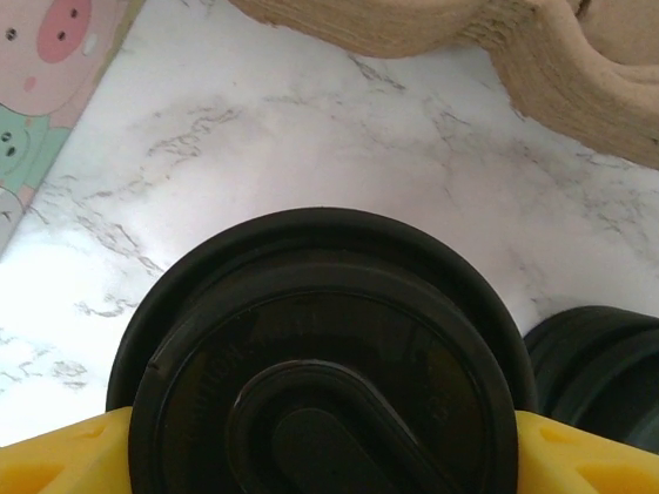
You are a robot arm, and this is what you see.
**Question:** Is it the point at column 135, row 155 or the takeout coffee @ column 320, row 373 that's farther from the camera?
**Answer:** the point at column 135, row 155

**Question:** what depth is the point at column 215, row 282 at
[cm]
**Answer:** 9 cm

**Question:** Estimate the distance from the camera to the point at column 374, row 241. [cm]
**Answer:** 9 cm

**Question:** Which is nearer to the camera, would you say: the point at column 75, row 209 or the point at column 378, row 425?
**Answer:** the point at column 378, row 425

